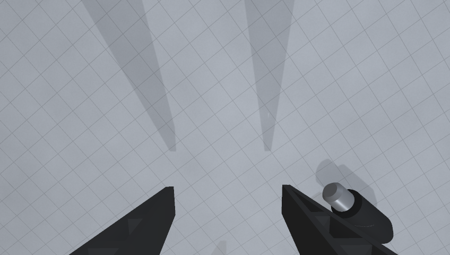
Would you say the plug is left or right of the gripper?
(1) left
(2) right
(2)
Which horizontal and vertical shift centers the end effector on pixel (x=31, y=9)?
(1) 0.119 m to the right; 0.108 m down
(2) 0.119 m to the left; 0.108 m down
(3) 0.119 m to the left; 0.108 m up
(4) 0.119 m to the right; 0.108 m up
(3)
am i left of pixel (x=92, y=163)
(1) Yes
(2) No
(2)
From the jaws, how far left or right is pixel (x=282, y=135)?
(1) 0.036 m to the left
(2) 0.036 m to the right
(2)
